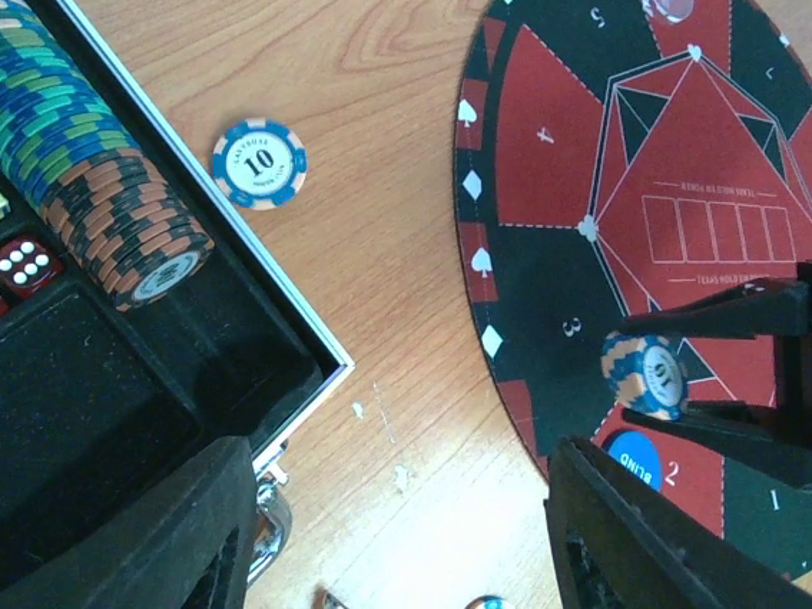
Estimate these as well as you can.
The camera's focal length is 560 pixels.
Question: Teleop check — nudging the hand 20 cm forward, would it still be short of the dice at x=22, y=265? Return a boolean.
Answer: False

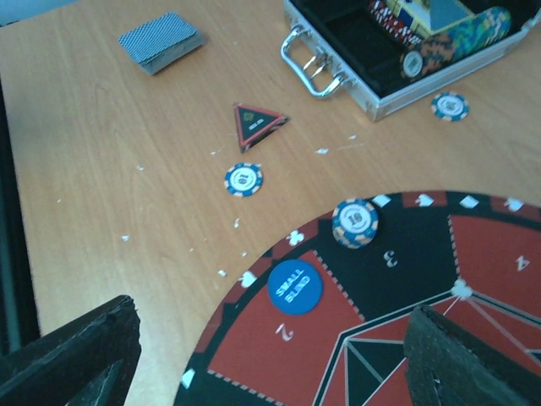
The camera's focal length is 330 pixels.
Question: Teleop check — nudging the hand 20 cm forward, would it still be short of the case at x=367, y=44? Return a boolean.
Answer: True

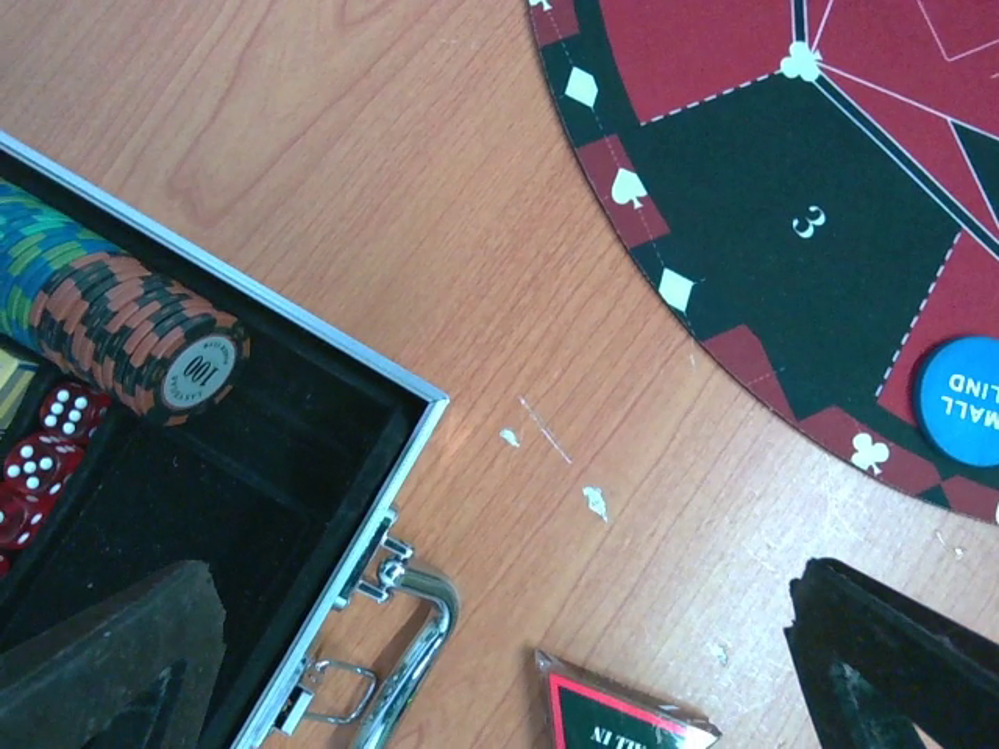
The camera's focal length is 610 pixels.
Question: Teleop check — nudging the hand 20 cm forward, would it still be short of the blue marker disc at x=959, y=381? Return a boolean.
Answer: False

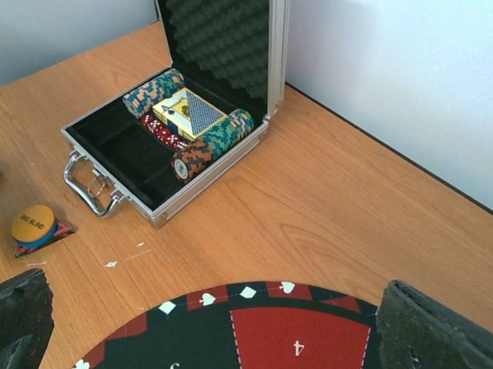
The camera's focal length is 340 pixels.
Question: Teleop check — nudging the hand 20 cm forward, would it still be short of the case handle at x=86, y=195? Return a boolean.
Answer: True

